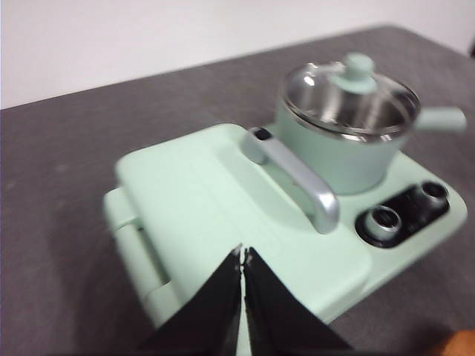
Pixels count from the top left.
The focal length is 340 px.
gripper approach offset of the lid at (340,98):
28.9 centimetres
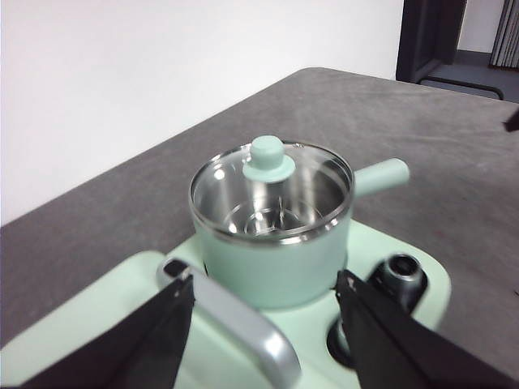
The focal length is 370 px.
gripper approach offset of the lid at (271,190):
22.5 centimetres
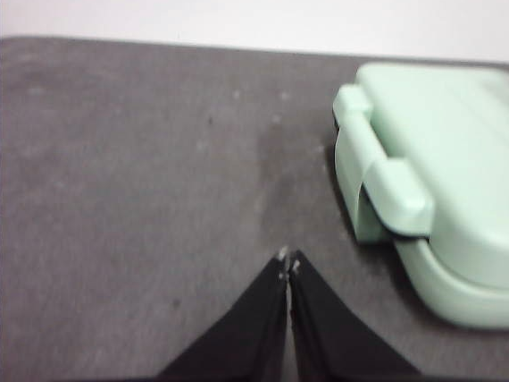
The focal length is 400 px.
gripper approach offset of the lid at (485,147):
14.8 centimetres
